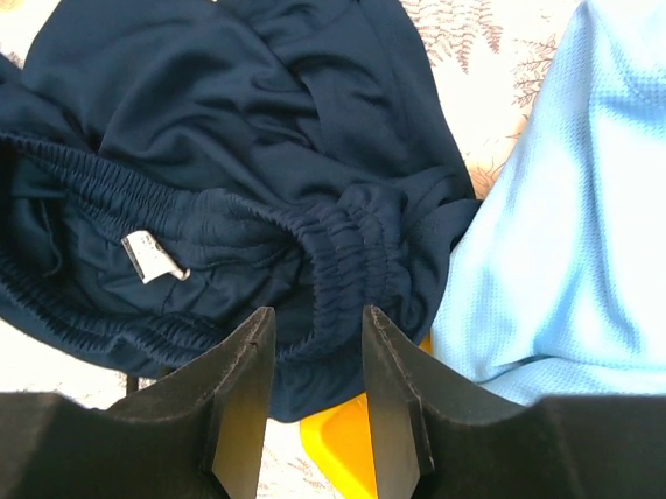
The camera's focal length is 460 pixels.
Operator: So how far away from us is the shorts at pixel (182, 114) in this picture? No need to be exact.
Robot: 28 cm.
Operator: Looking at this photo, what's the depth of the point at (69, 208)? No need to be exact.
Robot: That's 30 cm.
Operator: In terms of distance from the camera, by what margin does the point at (401, 72) exceed the point at (204, 493)? No need to be exact.
Robot: Close to 16 cm.
